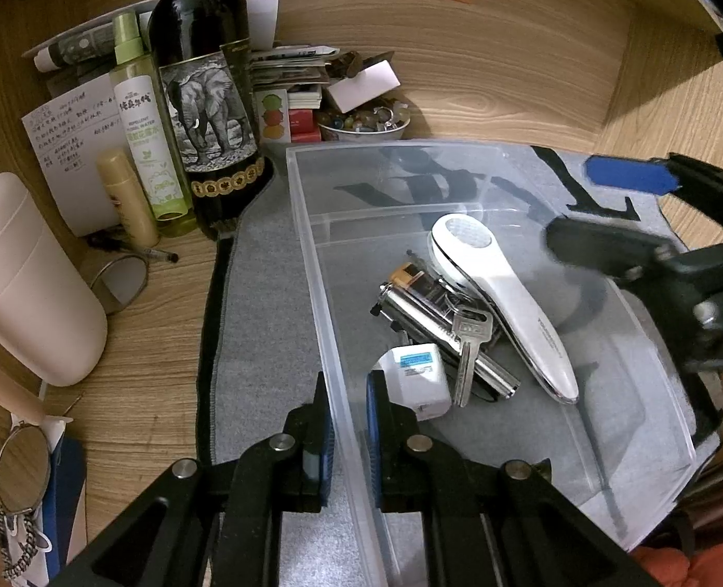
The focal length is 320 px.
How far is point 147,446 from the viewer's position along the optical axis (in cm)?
14.9

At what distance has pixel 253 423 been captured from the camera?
15.8 centimetres

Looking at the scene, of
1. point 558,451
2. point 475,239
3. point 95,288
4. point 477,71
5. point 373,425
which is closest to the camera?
point 373,425

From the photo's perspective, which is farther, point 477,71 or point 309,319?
point 477,71

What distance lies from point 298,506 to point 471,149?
23.4 centimetres

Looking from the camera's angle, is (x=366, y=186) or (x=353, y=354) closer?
(x=353, y=354)

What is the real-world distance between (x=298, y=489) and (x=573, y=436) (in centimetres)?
18.0

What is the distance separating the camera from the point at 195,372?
0.602 ft

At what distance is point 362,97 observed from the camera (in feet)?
0.945

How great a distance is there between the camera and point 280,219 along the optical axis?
0.791ft

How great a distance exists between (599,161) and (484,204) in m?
0.124

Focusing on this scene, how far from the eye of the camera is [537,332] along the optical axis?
170mm

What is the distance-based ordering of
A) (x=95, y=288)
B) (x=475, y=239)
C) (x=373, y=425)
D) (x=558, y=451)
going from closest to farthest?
(x=373, y=425) → (x=558, y=451) → (x=475, y=239) → (x=95, y=288)

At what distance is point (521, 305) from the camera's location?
0.179 meters

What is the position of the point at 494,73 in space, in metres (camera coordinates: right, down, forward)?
(0.188, -0.311, 0.343)

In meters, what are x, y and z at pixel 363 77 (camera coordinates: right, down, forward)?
(0.003, -0.223, 0.274)

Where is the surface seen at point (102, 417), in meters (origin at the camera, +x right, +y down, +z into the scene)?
(-0.179, 0.085, 0.154)

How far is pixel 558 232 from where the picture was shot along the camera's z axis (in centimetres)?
10.2

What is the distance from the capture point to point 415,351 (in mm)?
143

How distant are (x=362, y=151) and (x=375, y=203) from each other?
45 millimetres

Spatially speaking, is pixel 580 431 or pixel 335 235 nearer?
pixel 580 431

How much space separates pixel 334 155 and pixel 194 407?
0.599 feet

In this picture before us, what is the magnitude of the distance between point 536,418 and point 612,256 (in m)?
0.120
